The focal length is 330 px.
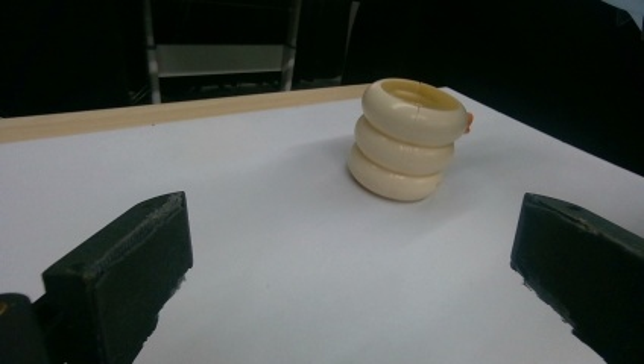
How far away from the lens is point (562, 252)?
2.88 inches

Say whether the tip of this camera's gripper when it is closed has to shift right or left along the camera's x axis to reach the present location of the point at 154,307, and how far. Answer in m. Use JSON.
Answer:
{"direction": "left", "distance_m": 0.046}

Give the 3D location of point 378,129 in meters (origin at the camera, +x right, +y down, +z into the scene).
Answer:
(0.052, -0.049, 0.305)

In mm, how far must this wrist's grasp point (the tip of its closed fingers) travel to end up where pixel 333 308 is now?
137

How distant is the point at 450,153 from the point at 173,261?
0.294 metres

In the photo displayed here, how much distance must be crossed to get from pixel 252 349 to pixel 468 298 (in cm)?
16.6

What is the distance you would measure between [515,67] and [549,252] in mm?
1210

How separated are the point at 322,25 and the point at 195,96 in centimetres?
95.1

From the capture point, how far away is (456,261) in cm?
28.4

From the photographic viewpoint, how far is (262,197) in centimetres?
30.6

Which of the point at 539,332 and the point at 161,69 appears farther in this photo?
the point at 161,69

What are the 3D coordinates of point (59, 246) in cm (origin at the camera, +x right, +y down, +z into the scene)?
(-18.2, 4.5, 22.7)

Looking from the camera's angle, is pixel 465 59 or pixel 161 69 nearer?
pixel 465 59

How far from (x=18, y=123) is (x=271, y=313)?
0.348m

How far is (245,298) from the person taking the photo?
0.220 metres

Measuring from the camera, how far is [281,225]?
0.282 metres

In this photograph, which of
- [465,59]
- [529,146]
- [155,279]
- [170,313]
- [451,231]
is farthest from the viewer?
[465,59]

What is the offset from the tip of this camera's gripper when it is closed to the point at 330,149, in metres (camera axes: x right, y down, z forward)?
(0.000, -0.047, 0.288)

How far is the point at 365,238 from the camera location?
0.286m

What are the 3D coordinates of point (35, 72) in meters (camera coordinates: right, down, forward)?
(-1.006, -0.387, 1.149)

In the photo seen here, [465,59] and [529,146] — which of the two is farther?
[465,59]

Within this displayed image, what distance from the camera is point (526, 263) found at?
3.27 inches

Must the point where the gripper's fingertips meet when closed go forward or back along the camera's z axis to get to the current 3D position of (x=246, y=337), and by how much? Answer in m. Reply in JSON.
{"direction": "forward", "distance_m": 0.085}

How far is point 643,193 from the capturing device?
1.506ft

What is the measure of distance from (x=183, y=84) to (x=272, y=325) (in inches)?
76.52

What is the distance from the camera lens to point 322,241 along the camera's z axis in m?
0.275

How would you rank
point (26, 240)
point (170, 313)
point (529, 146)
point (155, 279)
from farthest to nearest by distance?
point (529, 146), point (26, 240), point (170, 313), point (155, 279)
